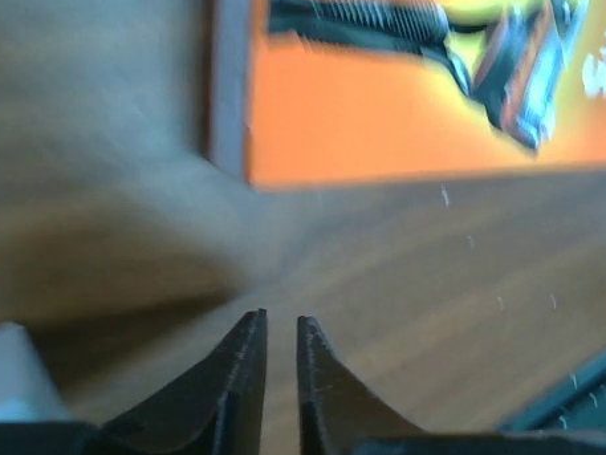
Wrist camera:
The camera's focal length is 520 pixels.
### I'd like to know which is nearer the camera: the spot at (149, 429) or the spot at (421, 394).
the spot at (149, 429)

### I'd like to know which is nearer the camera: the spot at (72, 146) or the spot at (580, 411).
the spot at (72, 146)

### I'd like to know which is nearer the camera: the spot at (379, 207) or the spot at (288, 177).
the spot at (288, 177)

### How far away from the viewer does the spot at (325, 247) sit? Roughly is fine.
181 mm

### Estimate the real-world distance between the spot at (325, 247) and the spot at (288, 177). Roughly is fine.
51 mm

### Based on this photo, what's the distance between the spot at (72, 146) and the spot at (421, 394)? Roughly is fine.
189 mm

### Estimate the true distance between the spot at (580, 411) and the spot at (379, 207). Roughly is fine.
269 mm

